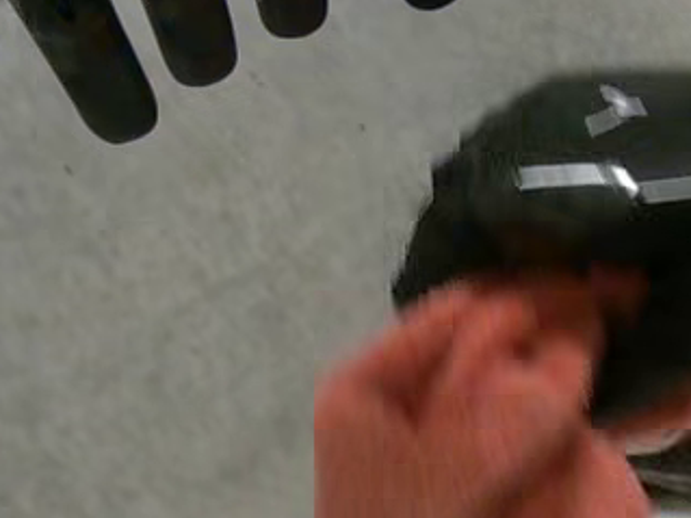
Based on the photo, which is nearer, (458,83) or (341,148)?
(341,148)

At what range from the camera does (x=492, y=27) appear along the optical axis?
121.0 cm

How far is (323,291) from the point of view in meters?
0.865

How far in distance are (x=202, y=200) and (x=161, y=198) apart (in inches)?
1.62

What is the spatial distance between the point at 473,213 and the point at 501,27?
106.4 cm

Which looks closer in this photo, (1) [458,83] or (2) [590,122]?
(2) [590,122]

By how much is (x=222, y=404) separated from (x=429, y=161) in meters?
0.426

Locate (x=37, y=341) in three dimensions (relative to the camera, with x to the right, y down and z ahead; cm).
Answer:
(-23.1, 6.4, 67.6)

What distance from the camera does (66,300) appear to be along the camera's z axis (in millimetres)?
701

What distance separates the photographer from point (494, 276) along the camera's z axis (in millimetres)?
225

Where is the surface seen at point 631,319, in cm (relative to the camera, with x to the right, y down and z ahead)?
(7.6, 1.6, 22.0)

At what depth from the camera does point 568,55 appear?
132.0cm

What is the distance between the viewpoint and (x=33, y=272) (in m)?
0.692

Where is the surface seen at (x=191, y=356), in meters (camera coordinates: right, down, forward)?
(-0.130, 0.085, 0.750)

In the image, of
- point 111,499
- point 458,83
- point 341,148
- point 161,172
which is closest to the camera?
point 111,499

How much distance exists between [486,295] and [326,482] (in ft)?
0.202

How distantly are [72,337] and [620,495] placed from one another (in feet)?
1.835

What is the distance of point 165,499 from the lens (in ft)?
2.278

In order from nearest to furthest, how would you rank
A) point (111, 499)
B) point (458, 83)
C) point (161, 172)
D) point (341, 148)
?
point (111, 499)
point (161, 172)
point (341, 148)
point (458, 83)

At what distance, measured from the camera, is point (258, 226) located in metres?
0.841

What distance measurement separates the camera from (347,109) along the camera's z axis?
38.25 inches

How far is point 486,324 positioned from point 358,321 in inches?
26.65
